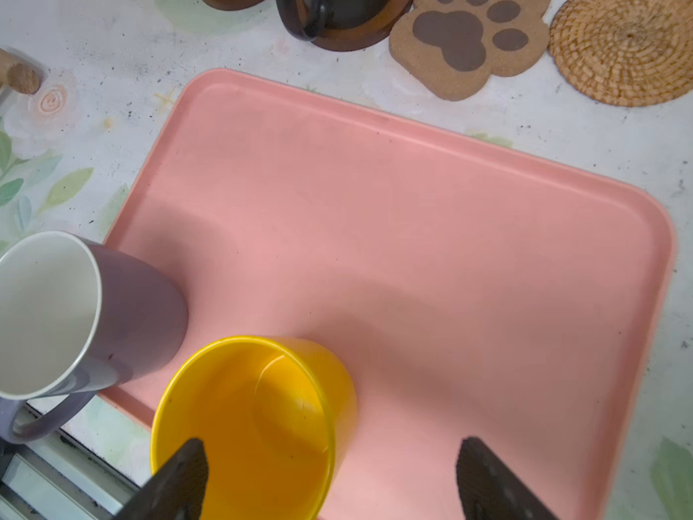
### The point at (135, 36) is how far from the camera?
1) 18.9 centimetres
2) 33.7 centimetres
2) 33.7 centimetres

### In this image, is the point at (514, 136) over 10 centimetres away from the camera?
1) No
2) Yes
2) Yes

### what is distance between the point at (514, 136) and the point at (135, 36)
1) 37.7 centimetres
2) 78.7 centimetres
1) 37.7 centimetres

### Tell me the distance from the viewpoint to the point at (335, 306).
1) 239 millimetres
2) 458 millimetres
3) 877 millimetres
1) 239 millimetres

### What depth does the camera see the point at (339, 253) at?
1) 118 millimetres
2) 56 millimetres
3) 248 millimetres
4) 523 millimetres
3) 248 millimetres

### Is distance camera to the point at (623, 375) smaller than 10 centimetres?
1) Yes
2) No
2) No

